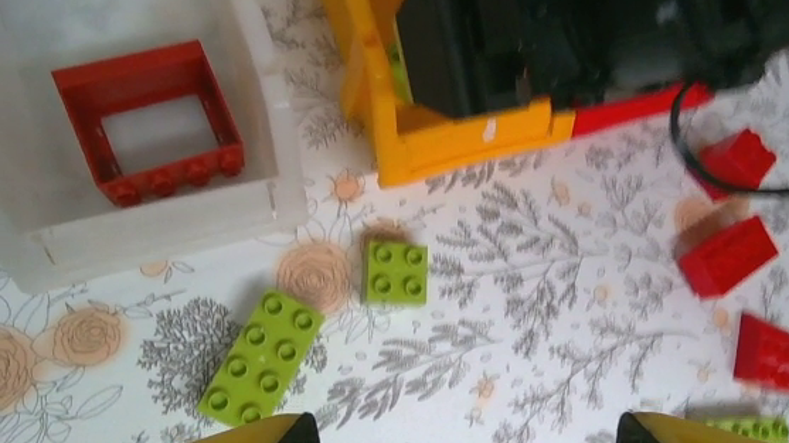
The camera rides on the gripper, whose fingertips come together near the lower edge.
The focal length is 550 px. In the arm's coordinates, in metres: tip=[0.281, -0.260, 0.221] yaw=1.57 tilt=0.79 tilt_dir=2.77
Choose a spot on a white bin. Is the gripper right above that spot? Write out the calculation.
White bin: pixel (142, 229)
Where the gripper would land: (330, 408)
Error right in the image ≈ -0.088 m
Error up in the image ≈ 0.075 m
Image right, in the arm's axes = (cos(yaw), sin(yaw)) = (cos(1.57), sin(1.57)) = (0.001, 1.000)
Image up, in the arm's axes = (-sin(yaw), cos(yaw)) = (-1.000, 0.001)
Move = error right × image right + error up × image up = -0.088 × (0.001, 1.000) + 0.075 × (-1.000, 0.001) = (-0.075, -0.088) m
New position = tip + move = (0.281, -0.260) + (-0.075, -0.088) = (0.206, -0.348) m
Distance to move = √((-0.075)² + (-0.088)²) = 0.116 m
Lined up (within 0.02 m)? 0.116 ≥ 0.02, so no
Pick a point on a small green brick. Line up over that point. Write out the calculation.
Small green brick: pixel (397, 272)
Where the gripper would land: (330, 408)
Error right in the image ≈ 0.029 m
Error up in the image ≈ 0.067 m
Image right, in the arm's axes = (cos(yaw), sin(yaw)) = (cos(1.57), sin(1.57)) = (0.001, 1.000)
Image up, in the arm's axes = (-sin(yaw), cos(yaw)) = (-1.000, 0.001)
Move = error right × image right + error up × image up = 0.029 × (0.001, 1.000) + 0.067 × (-1.000, 0.001) = (-0.067, 0.029) m
New position = tip + move = (0.281, -0.260) + (-0.067, 0.029) = (0.214, -0.231) m
Distance to move = √((-0.067)² + 0.029²) = 0.073 m
Lined up before moving (within 0.02 m)? 0.073 ≥ 0.02, so no
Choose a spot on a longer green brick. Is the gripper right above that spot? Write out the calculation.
Longer green brick: pixel (262, 357)
Where the gripper would land: (330, 408)
Error right in the image ≈ -0.034 m
Error up in the image ≈ 0.023 m
Image right, in the arm's axes = (cos(yaw), sin(yaw)) = (cos(1.57), sin(1.57)) = (0.001, 1.000)
Image up, in the arm's axes = (-sin(yaw), cos(yaw)) = (-1.000, 0.001)
Move = error right × image right + error up × image up = -0.034 × (0.001, 1.000) + 0.023 × (-1.000, 0.001) = (-0.023, -0.034) m
New position = tip + move = (0.281, -0.260) + (-0.023, -0.034) = (0.258, -0.294) m
Distance to move = √((-0.023)² + (-0.034)²) = 0.041 m
Lined up (within 0.02 m)? 0.041 ≥ 0.02, so no
